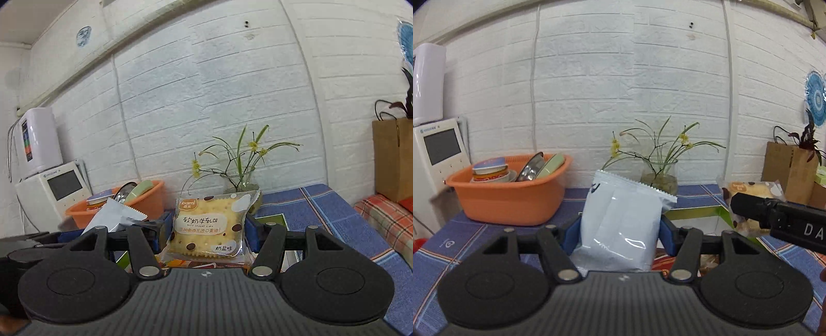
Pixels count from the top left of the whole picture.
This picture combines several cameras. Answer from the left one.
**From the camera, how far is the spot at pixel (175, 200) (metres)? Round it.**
~0.68 m.

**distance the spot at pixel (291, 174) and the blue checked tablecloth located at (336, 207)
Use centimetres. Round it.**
~21 cm.

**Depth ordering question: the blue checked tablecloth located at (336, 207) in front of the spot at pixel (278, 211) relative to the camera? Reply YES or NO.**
YES.

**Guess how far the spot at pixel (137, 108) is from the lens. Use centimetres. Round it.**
~63 cm.

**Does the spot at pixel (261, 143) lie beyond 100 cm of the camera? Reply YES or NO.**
NO.

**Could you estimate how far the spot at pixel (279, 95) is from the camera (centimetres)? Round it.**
~53 cm.

